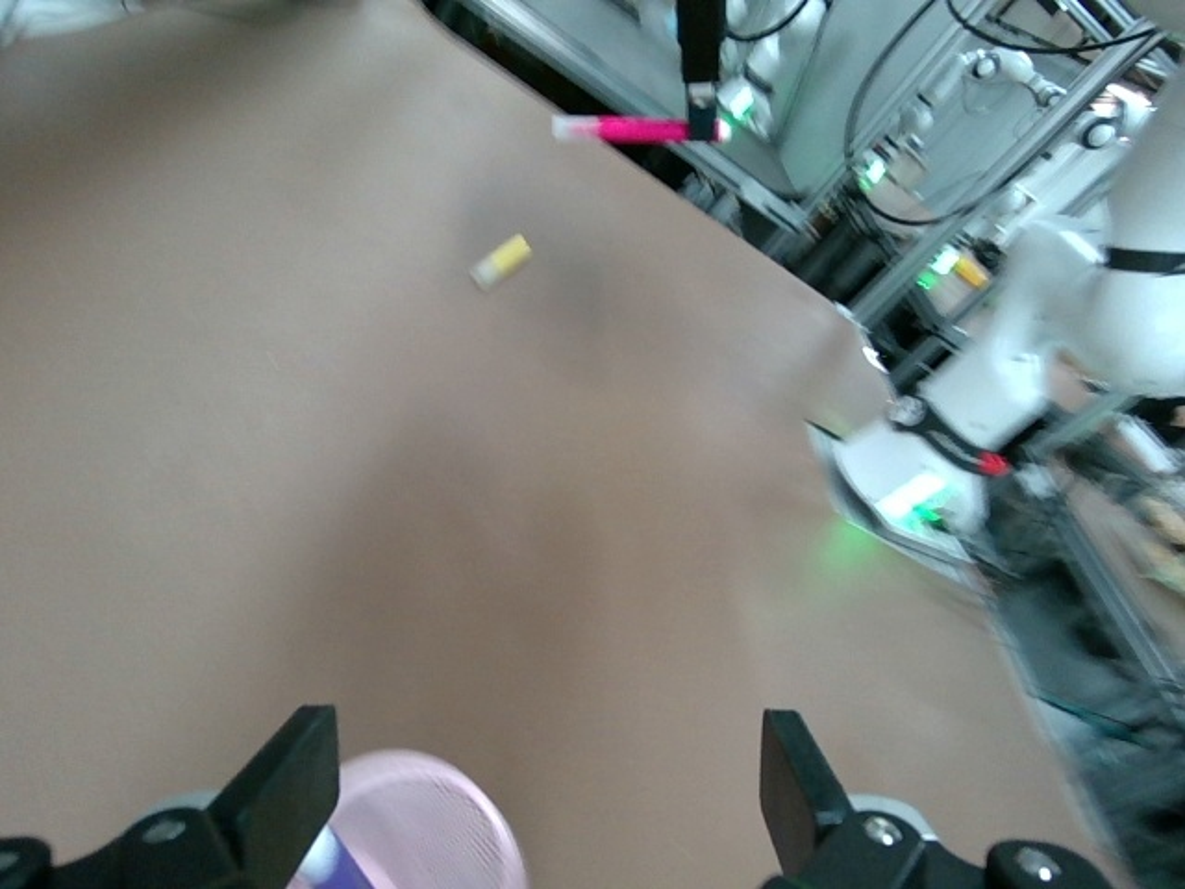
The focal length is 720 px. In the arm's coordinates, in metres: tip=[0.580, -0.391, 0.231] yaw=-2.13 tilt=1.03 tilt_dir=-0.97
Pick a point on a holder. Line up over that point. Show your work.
Holder: pixel (437, 826)
Spot straight below the gripper: below the image
Offset right in the image ≈ 0.041 m
Offset up in the image ≈ 0.035 m
Image right, in the arm's axes = (cos(yaw), sin(yaw)) = (cos(-2.13), sin(-2.13)) = (-0.531, -0.848)
Image up, in the arm's axes = (-sin(yaw), cos(yaw)) = (0.848, -0.531)
Move = offset right × image right + offset up × image up = 0.041 × (-0.531, -0.848) + 0.035 × (0.848, -0.531) = (0.008, -0.053) m
Goal = tip + move = (0.580, -0.391) + (0.008, -0.053) = (0.588, -0.444) m
Distance to move = √(0.008² + (-0.053)²) = 0.054 m
Lined up already (within 0.02 m)? 0.054 ≥ 0.02, so no
